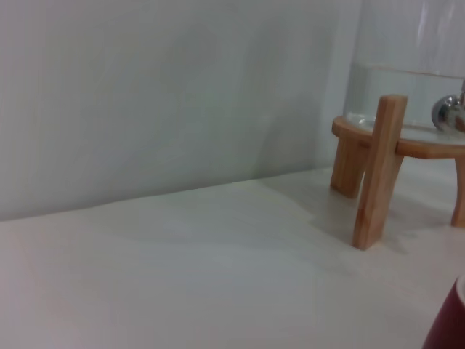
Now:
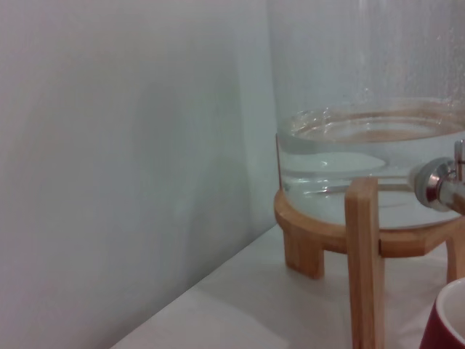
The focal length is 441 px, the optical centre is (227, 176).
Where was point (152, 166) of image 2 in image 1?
[255, 78]
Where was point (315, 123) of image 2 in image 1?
[380, 65]
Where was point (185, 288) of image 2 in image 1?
[251, 180]
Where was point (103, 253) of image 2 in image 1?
[207, 125]
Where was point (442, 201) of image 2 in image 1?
[449, 124]
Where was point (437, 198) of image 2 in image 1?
[446, 120]
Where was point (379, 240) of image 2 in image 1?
[397, 142]
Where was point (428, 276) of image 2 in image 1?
[438, 216]
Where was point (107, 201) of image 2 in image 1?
[220, 89]
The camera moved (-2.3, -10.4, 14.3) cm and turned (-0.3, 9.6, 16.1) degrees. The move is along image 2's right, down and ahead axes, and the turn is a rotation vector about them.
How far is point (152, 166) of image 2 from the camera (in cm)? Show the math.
Same point in image 1: (255, 78)
Lens distortion: small
With the camera's turn undone = (255, 78) rotated by (0.3, -9.6, -16.1) degrees = (153, 81)
Parallax in y = 81 − 166 = -85 px
Pixels from centre = 81 − 176 = -95 px
Depth = (focal length × move down − pixels from centre × move ahead) / parallax = (441 × (-10.4) − (-95) × 14.3) / (-85) = (-4586.4 − (-1358.5)) / (-85) = -3227.9 / (-85) = 38.0 cm
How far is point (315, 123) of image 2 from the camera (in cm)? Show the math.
Same point in image 1: (380, 65)
Lens distortion: small
With the camera's turn undone = (380, 65) rotated by (0.3, -9.6, -16.1) degrees = (267, 40)
Parallax in y = 40 − 123 = -83 px
Pixels from centre = 40 − 176 = -136 px
Depth = (focal length × move down − pixels from centre × move ahead) / parallax = (441 × (-10.4) − (-136) × 14.3) / (-83) = (-4586.4 − (-1944.8)) / (-83) = -2641.6 / (-83) = 31.8 cm
